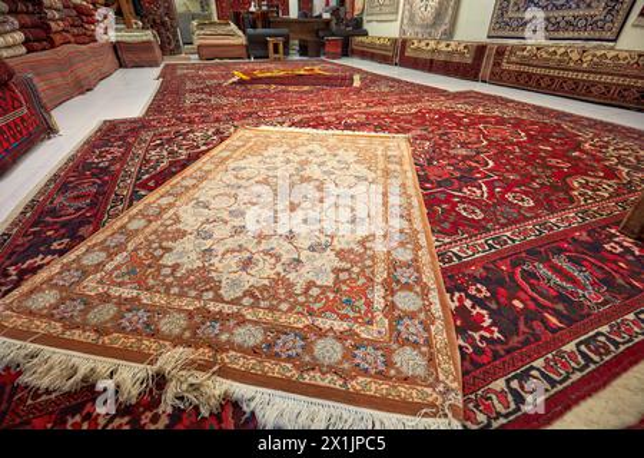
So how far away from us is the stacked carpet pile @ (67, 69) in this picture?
It's 14.4 ft away.

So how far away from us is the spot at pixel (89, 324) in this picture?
It's 6.3 ft away.

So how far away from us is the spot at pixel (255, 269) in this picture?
It's 6.9 ft away.

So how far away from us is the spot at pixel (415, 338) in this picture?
It's 6.2 ft away.

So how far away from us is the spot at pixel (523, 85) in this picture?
It's 16.7 ft away.

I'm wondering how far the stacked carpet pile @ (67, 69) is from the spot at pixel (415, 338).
I'd say 17.0 ft.

